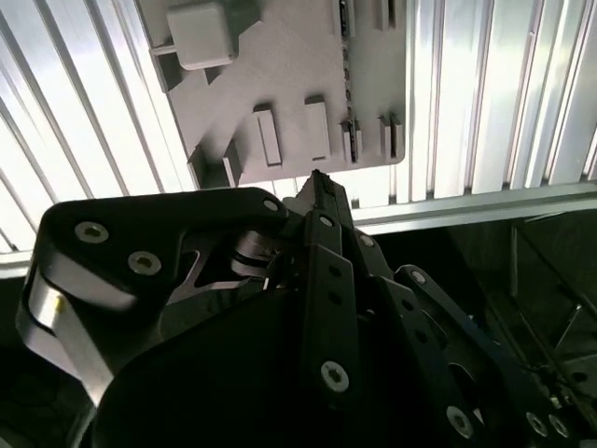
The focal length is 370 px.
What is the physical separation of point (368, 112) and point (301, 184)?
9.9 cm

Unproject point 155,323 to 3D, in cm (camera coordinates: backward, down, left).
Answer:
(-7.8, 2.2, 3.0)

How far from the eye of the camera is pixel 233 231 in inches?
4.17

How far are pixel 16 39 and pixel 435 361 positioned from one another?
1.304 ft

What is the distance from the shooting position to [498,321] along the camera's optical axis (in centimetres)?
133.0

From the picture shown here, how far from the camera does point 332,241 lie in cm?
11.5

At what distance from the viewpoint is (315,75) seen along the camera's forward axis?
0.32 metres

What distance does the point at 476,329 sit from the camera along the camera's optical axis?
0.11 metres

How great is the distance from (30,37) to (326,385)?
0.38 metres

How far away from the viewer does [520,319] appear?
138.4cm

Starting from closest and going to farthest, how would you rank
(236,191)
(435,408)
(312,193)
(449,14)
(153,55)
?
1. (435,408)
2. (236,191)
3. (312,193)
4. (153,55)
5. (449,14)

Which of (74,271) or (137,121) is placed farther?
(137,121)

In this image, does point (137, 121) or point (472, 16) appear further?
point (137, 121)

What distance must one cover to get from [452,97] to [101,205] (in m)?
0.33

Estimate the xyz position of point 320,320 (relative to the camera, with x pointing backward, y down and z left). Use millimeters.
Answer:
(-78, 21, -5)

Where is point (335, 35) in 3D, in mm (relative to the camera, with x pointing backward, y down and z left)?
(-300, -152, -31)

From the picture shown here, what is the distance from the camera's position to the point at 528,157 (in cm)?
36.7

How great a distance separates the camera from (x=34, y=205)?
39.8 cm

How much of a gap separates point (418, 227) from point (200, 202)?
351 millimetres

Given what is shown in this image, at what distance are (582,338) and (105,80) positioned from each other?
6.305 feet

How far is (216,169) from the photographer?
0.36 metres

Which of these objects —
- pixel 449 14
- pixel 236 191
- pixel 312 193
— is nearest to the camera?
pixel 236 191
